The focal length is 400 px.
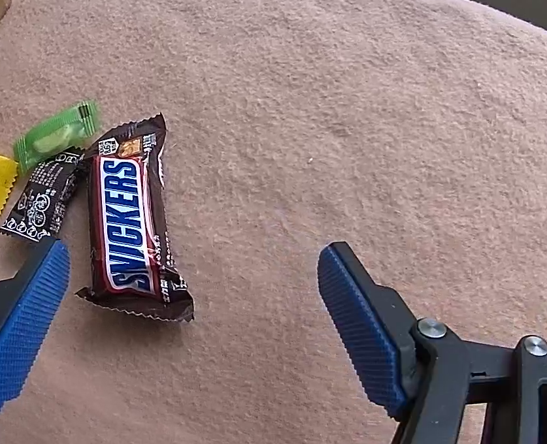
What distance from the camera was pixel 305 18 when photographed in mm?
175

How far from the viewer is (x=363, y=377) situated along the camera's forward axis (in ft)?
0.293

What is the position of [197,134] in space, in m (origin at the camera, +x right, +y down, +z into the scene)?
(-0.031, -0.036, 0.162)

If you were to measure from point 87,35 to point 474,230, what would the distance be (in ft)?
0.680

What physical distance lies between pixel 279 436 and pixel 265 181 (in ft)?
0.317

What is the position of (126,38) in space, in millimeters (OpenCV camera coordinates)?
(-73, -92, 179)

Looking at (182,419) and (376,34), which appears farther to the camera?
(376,34)

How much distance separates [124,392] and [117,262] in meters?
0.052

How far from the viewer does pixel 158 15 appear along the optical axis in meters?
0.181

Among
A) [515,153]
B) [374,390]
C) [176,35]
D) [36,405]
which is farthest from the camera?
[176,35]

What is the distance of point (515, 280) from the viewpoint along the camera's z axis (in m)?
0.140

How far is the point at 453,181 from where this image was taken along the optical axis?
152 mm

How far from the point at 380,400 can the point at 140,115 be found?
0.148m

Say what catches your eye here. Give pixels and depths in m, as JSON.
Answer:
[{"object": "black packet", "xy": [44, 198], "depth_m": 0.147}, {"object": "green packet", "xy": [55, 140], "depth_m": 0.158}]

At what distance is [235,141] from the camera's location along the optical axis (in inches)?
6.32

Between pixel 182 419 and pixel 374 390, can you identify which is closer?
pixel 374 390

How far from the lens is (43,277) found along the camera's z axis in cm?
9.0

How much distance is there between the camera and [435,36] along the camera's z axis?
0.553 ft
